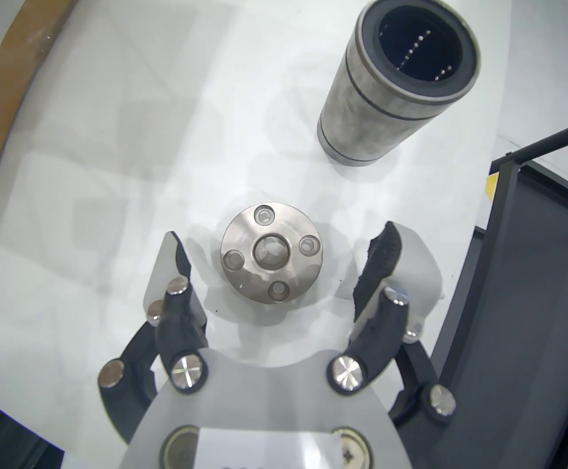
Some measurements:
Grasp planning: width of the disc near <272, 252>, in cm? I'd estimate 5.6 cm.
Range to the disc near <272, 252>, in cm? Around 12.2 cm.
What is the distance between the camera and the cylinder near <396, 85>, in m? Depth: 0.071 m.
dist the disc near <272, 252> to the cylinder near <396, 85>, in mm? 94 mm
